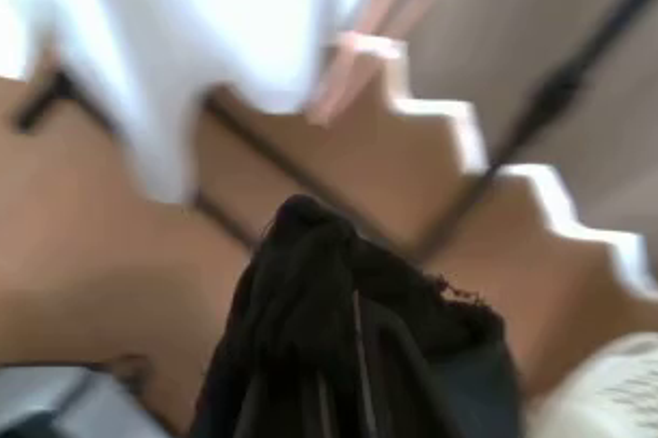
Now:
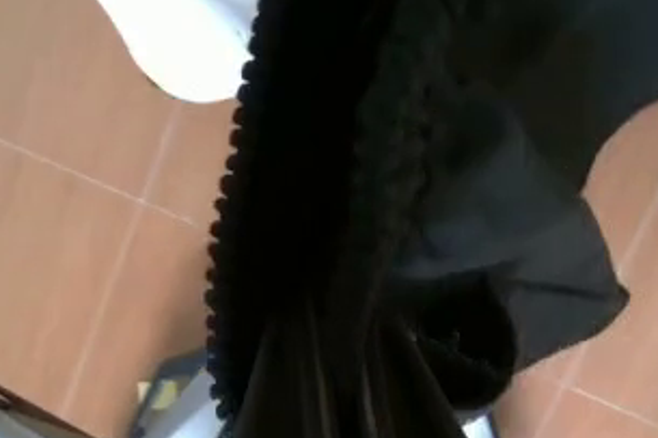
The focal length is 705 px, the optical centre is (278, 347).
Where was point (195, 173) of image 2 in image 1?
[27, 225]
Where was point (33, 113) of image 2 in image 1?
out of view
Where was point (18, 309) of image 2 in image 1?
out of view
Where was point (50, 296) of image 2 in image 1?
out of view
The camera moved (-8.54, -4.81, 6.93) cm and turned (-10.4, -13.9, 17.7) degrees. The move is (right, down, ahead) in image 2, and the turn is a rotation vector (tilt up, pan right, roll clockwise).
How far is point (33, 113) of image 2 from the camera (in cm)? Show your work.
In image 1: out of view, so can't triangulate
Estimated depth ≈ 136.3 cm
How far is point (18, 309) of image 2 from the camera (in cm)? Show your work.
In image 1: out of view, so can't triangulate
Estimated depth ≈ 140.3 cm
